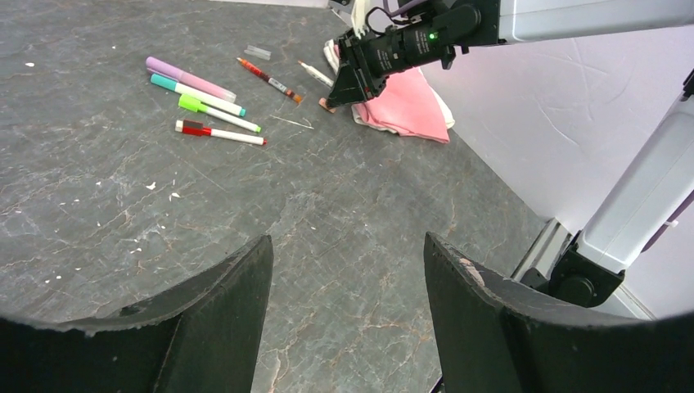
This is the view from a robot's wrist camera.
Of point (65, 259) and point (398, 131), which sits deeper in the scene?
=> point (398, 131)
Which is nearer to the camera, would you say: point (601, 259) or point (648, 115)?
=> point (601, 259)
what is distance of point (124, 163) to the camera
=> approx. 374 mm
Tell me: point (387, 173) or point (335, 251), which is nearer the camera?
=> point (335, 251)
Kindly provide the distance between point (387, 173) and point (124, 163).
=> approx. 359 mm
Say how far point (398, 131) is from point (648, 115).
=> approx. 415 mm
